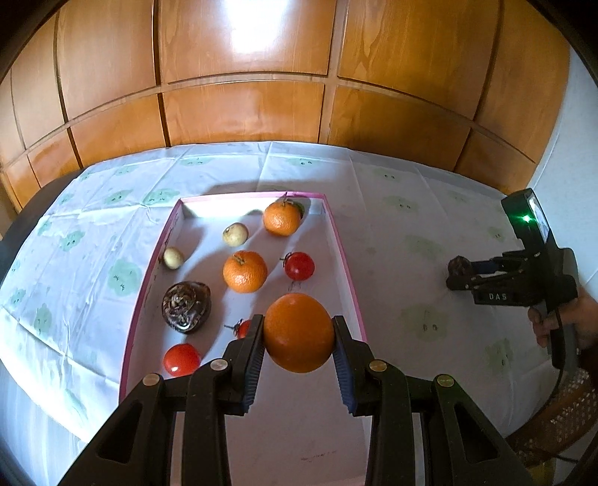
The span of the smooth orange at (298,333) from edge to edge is 1.3 in.
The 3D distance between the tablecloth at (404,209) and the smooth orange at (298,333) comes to 12.6 in.
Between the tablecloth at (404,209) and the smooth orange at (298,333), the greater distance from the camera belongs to the tablecloth.
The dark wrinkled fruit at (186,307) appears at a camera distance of 6.7 in.
